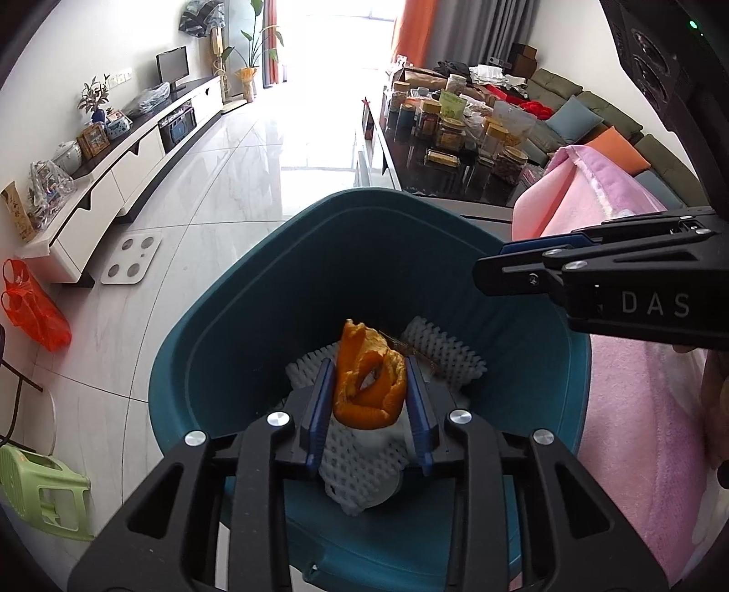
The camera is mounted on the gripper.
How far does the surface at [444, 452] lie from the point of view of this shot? 2.6 inches
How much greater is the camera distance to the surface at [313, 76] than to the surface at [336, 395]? 107.3 inches
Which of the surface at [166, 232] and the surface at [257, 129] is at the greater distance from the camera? the surface at [257, 129]
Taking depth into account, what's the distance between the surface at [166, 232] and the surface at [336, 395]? 51.5 inches
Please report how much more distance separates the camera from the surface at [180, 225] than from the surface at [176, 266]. 5.4 inches
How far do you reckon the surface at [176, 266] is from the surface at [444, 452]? 45.2 inches
